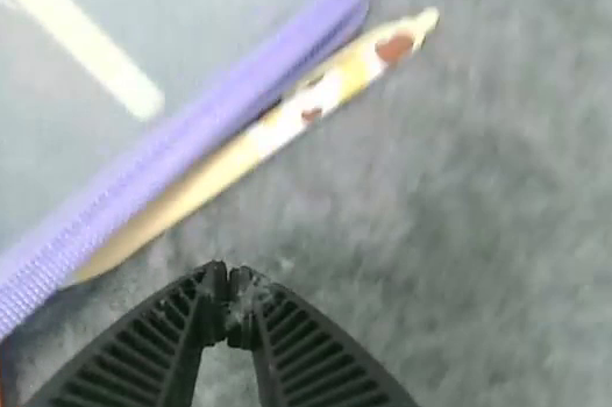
- wondering how long the yellow patterned pencil at <270, 133> is
Answer in centimetres.
- It comes to about 14.9 centimeters.
- Can I get the width of the yellow patterned pencil at <270, 133>? Answer in centimetres.
- Roughly 1.1 centimeters.
